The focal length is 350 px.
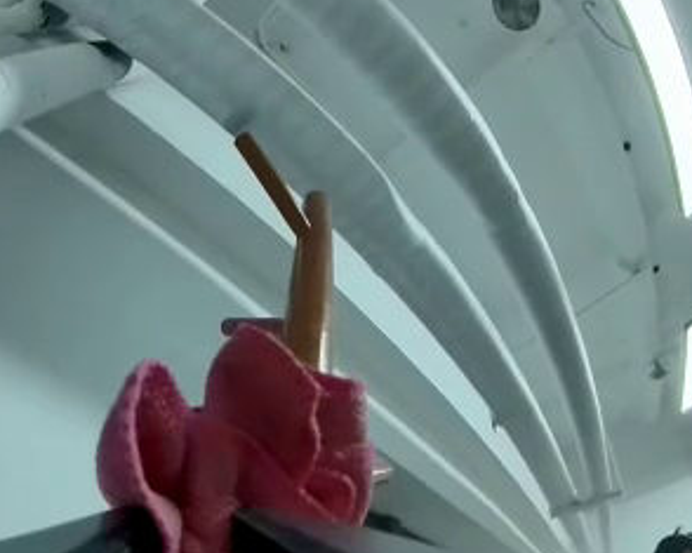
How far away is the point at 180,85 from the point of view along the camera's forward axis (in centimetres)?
48.6

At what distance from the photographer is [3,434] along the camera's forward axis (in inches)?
9.48

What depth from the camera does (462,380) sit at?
1.252 m

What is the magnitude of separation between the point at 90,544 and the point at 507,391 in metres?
1.156

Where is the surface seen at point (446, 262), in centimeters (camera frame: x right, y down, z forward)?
(21.5, -3.2, 81.9)

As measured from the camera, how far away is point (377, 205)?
0.675m

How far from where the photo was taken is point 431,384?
42.05 inches

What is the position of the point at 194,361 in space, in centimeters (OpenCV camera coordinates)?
(-24.8, 14.1, 54.6)

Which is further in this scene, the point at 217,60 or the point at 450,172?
the point at 450,172

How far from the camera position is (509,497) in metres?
1.582

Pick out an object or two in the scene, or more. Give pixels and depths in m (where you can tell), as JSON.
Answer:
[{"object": "pole", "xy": [314, 283]}, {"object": "red cloth", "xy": [215, 535], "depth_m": 0.084}]

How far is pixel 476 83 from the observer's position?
1.715 metres

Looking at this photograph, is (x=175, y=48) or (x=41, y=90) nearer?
(x=41, y=90)

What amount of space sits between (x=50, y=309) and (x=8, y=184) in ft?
0.804

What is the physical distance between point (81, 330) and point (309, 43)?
160.9 cm

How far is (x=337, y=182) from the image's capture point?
2.053 feet

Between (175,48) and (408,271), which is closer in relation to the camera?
(175,48)

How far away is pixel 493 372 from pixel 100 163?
1.073 metres
